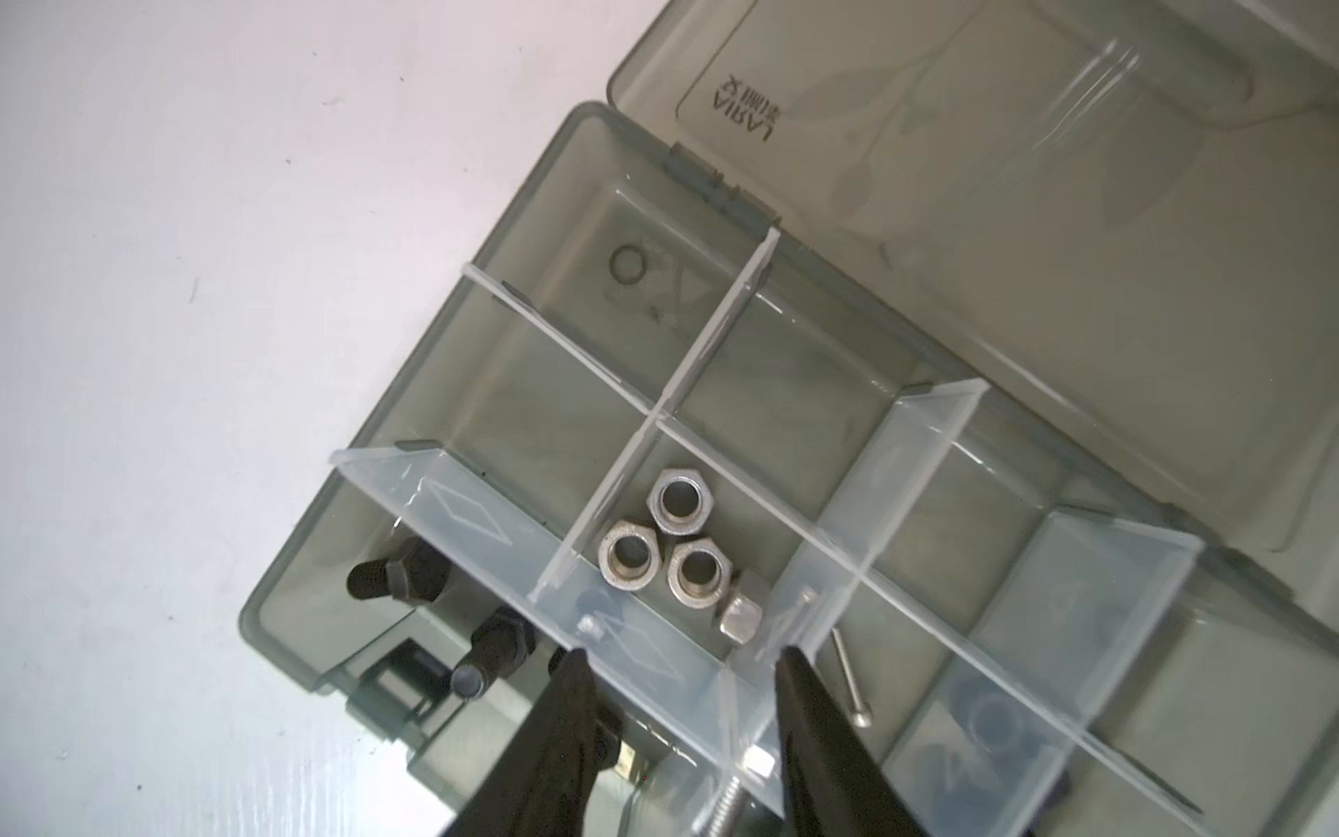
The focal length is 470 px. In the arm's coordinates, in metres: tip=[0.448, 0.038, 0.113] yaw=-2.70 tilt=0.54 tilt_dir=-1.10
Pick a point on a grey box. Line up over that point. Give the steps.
Grey box: at (434, 347)
Spot straight below the gripper: (683, 565)
Gap right in the picture ≈ -0.080 m
Gap up in the picture ≈ 0.072 m
Picture right, in the arm's axes = (cos(yaw), sin(yaw)) = (cos(-2.70), sin(-2.70)) = (-0.904, -0.427)
Picture up, in the arm's axes = (-sin(yaw), cos(yaw)) = (0.427, -0.904)
Move = gap right × picture right + gap up × picture up = -0.080 × (-0.904, -0.427) + 0.072 × (0.427, -0.904) = (0.103, -0.031) m
Goal = tip + move = (0.448, 0.038) + (0.103, -0.031) = (0.551, 0.007) m
Length of the move = √(0.103² + (-0.031)²) = 0.108 m
Lined up before the move (within 0.02 m)? 0.108 ≥ 0.02, so no
